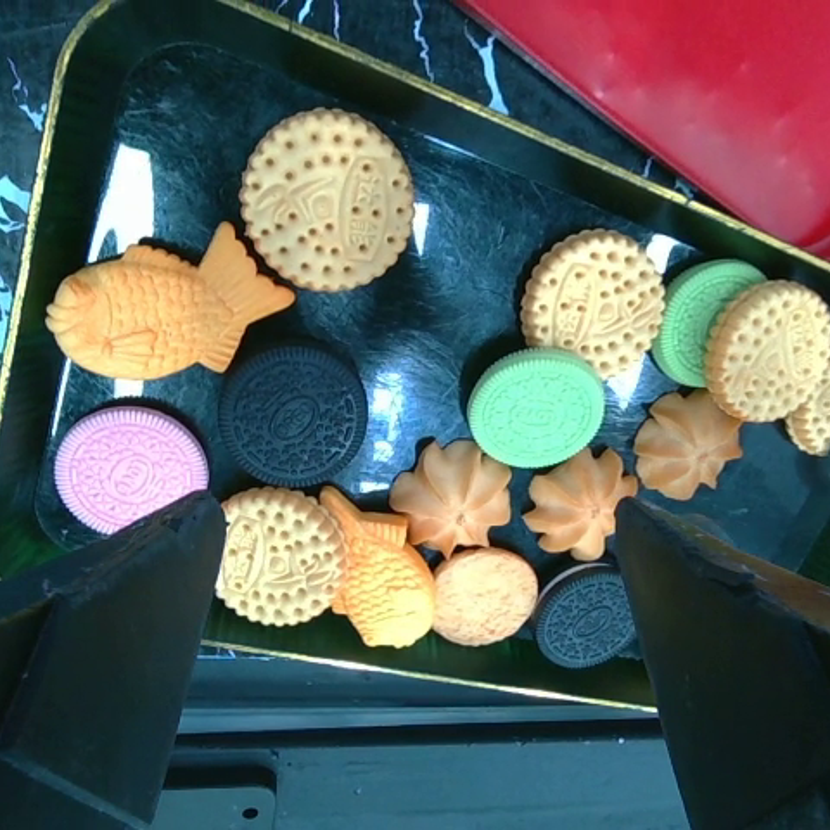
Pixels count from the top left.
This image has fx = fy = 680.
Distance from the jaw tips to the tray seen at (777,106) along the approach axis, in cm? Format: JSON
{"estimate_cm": 13.3}
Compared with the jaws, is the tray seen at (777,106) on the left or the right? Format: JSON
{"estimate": "right"}
